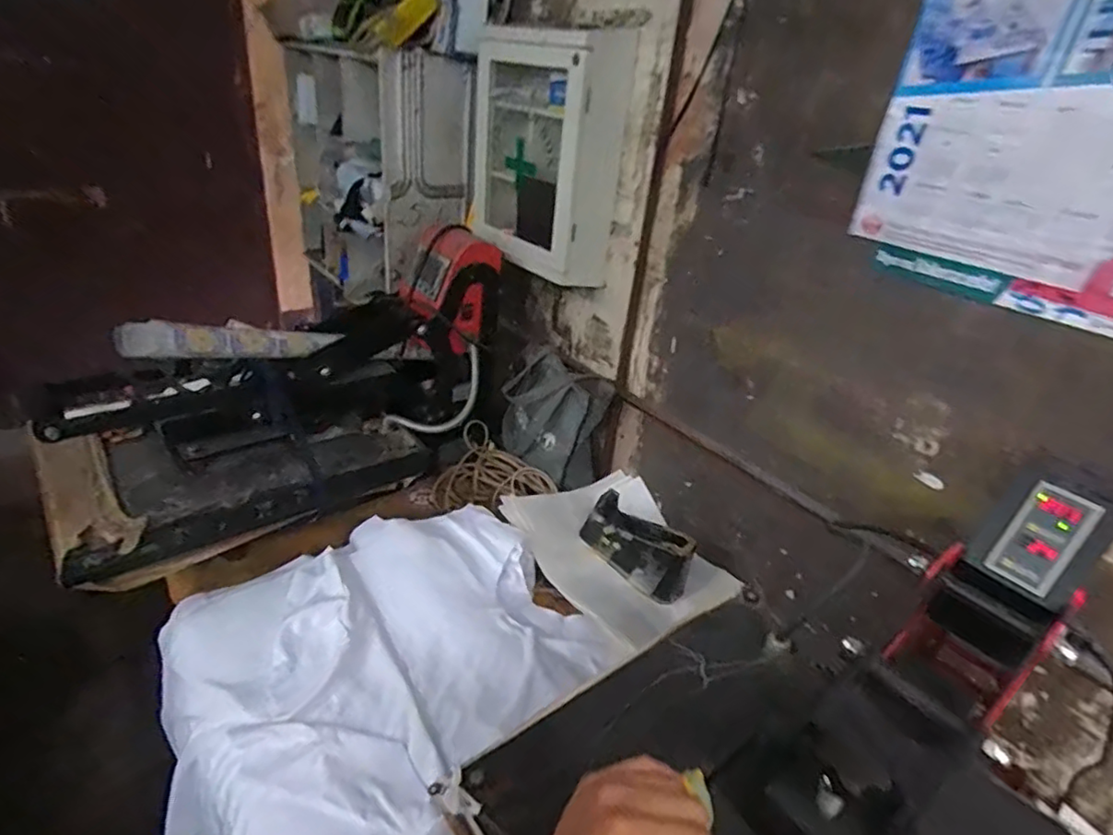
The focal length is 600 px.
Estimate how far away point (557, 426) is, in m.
1.17
